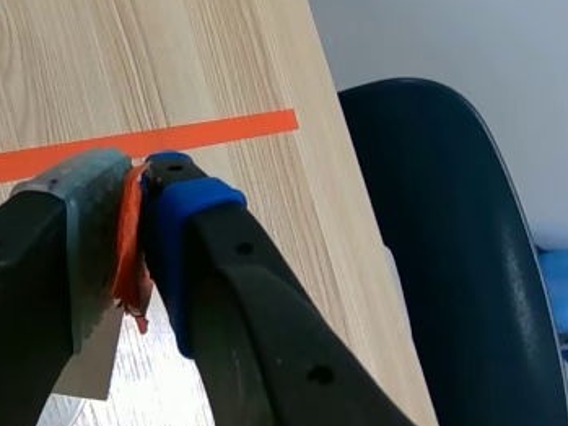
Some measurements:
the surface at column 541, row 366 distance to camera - 25.8 in
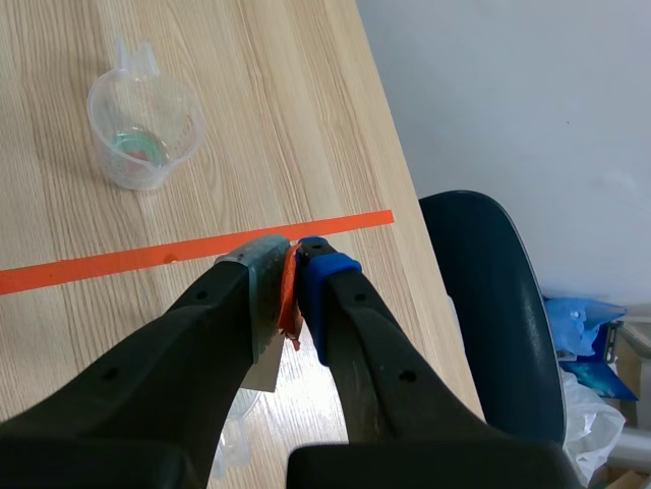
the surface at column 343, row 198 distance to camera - 21.4 in
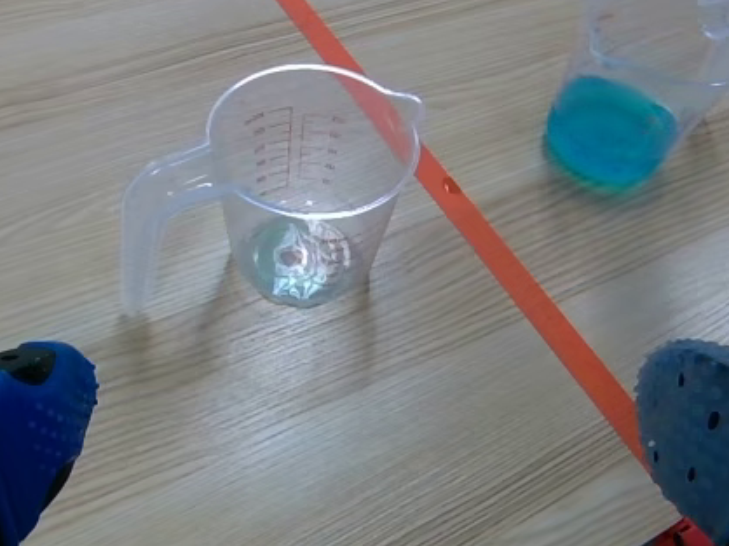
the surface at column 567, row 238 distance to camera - 16.2 in
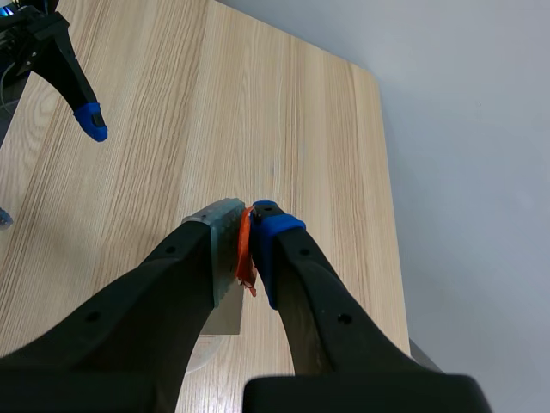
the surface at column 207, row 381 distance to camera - 15.5 in
